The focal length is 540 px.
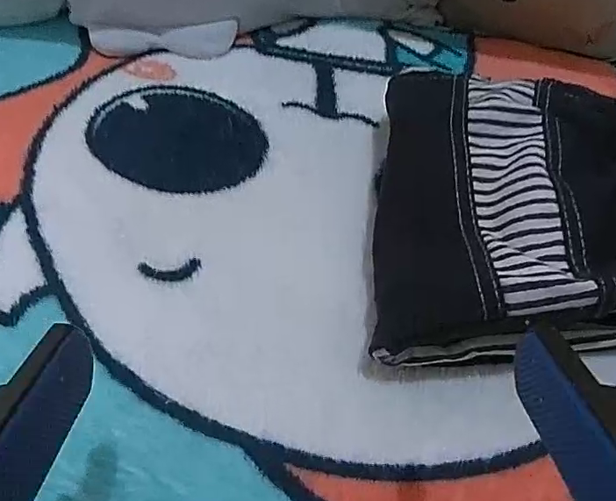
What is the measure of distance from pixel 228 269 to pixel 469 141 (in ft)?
0.385

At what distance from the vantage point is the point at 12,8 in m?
0.330

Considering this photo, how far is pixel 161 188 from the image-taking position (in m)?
0.254

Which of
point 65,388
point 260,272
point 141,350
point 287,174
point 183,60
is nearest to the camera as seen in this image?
point 65,388

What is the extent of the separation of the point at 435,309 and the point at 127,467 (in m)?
0.120

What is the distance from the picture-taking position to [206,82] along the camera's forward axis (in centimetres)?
32.0

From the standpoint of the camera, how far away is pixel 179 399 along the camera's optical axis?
0.188 meters

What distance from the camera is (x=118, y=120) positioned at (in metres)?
0.287

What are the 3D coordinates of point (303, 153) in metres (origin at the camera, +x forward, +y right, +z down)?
(0.281, -0.003, -0.051)

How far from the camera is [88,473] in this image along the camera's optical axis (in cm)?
16.5

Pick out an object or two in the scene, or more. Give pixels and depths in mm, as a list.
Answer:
- dark navy pants [529, 227]: 193 mm
- teal cartoon blanket [46, 289]: 210 mm

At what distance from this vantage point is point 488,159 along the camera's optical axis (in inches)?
8.61

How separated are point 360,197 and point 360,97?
0.283 ft

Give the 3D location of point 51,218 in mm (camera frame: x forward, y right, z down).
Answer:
(233, -120, -12)

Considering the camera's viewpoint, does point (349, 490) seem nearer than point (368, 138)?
Yes

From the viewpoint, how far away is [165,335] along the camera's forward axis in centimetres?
20.4

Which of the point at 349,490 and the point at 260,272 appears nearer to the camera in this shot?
the point at 349,490

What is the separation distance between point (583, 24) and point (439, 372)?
12.34 inches
